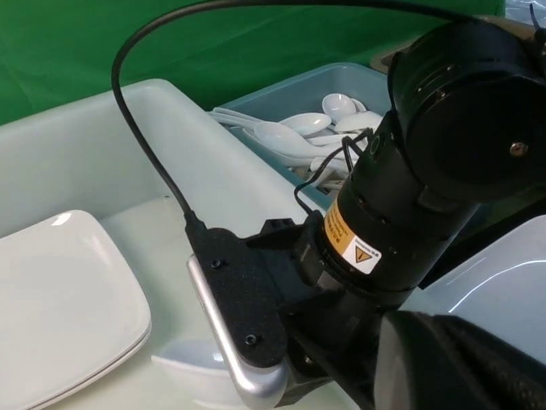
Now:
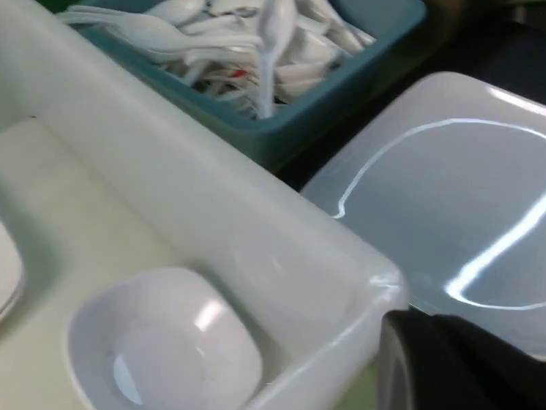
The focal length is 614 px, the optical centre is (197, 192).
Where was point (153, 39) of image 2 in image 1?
[282, 144]
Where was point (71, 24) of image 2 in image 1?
[216, 123]
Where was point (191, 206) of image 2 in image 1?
hidden
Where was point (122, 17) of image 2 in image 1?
[257, 123]
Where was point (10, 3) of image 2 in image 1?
[172, 98]
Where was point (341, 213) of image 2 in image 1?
hidden
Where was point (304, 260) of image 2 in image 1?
hidden
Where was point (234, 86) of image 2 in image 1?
hidden
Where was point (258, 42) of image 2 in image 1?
hidden
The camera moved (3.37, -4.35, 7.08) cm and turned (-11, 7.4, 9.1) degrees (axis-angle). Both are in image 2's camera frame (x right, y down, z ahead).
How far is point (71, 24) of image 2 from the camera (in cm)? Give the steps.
In image 1: (216, 123)
Lens distortion: small
Without the rotation = (216, 123) rotated by (11, -7.4, -9.1) degrees = (114, 3)
Shift in x = 114 - 71 = 43 px
Pixels from centre = 114 - 197 = -83 px
Depth = (focal length * move right - pixels from centre * move ahead) / shift = (614 * 3.37 - (-83) * 7.08) / 43 = (2069.18 - (-587.64)) / 43 = 2656.82 / 43 = 61.8 cm
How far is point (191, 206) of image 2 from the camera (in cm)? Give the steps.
In image 1: hidden, so can't triangulate
Depth ≈ 45.2 cm
